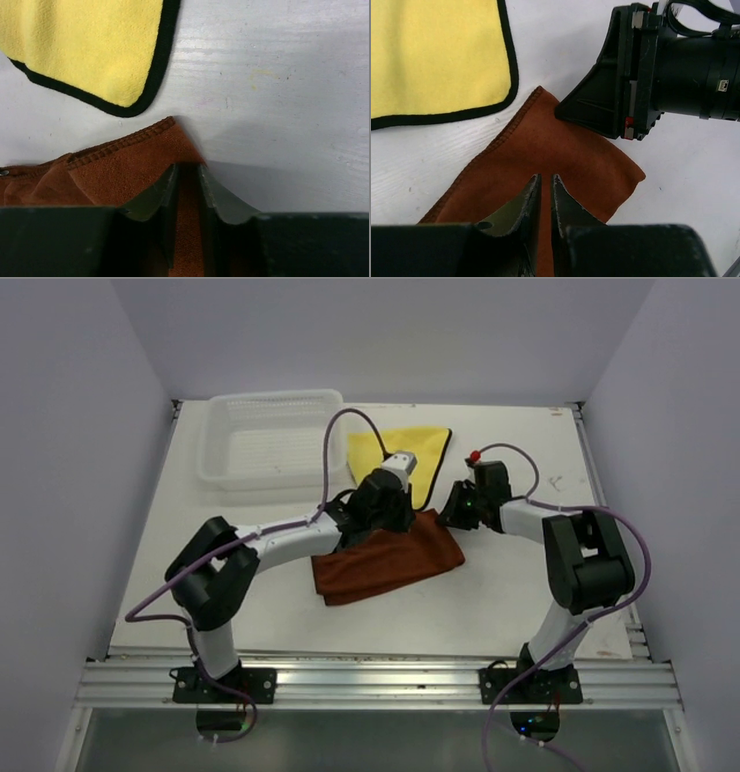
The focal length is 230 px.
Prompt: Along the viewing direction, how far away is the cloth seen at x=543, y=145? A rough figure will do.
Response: Approx. 9 inches

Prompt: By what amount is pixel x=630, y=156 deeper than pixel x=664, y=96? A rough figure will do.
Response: Approx. 5 inches

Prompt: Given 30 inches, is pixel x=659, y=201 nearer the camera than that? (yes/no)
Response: Yes

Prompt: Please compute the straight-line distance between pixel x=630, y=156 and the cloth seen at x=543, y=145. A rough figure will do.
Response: Approx. 5 inches

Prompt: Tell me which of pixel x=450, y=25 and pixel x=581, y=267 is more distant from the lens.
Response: Pixel x=450, y=25

